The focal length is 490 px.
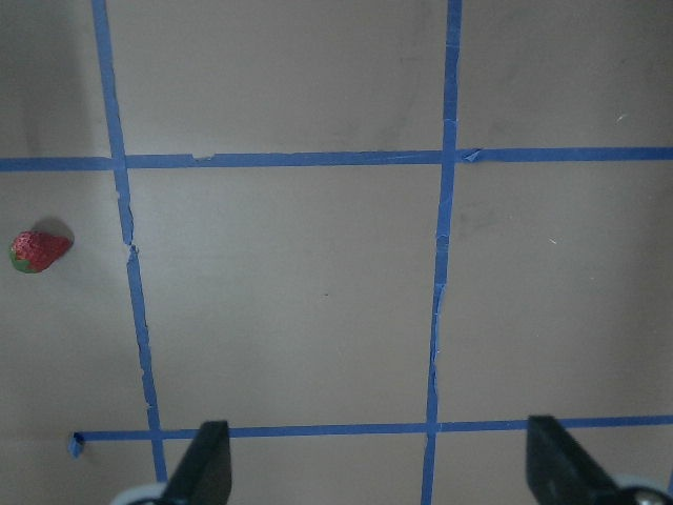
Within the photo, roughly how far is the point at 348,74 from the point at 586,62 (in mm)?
170

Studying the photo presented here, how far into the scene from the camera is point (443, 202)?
374 mm

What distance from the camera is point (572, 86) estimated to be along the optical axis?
35.2cm

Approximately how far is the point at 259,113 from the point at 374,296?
0.167 m

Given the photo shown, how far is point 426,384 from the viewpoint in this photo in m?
0.422

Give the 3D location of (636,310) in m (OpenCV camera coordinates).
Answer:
(0.249, 0.047, 0.406)

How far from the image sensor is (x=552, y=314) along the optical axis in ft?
1.330

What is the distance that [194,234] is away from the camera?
1.233 feet

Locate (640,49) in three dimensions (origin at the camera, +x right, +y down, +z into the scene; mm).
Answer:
(215, -145, 345)

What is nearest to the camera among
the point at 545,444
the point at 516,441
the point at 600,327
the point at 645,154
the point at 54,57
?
the point at 545,444

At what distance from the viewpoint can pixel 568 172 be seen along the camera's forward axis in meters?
0.370

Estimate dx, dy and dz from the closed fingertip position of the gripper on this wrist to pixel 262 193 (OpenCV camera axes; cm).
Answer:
(-6.9, -10.4, 20.8)

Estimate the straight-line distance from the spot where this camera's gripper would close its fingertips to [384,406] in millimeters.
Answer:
278

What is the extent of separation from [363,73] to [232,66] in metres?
0.091

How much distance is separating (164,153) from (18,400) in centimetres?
25.3

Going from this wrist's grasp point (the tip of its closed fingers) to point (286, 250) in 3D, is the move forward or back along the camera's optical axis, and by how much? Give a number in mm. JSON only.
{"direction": "forward", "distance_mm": 222}

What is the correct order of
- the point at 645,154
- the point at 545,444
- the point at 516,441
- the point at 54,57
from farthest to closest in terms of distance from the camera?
the point at 516,441 > the point at 645,154 > the point at 54,57 > the point at 545,444

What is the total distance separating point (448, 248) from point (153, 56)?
258 millimetres

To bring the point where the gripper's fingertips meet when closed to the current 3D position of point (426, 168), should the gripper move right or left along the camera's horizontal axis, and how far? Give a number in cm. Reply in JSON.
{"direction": "right", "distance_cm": 5.4}

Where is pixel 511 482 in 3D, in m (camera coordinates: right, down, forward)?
(0.162, 0.213, 0.455)

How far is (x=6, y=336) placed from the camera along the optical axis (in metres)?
0.397

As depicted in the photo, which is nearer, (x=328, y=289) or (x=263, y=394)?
(x=328, y=289)

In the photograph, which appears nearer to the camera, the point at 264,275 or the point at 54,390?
the point at 264,275

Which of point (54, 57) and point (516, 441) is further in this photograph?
point (516, 441)

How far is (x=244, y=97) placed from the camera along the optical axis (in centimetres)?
34.7

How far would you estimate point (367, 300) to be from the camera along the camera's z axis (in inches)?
15.62

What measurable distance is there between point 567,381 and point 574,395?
0.016 m
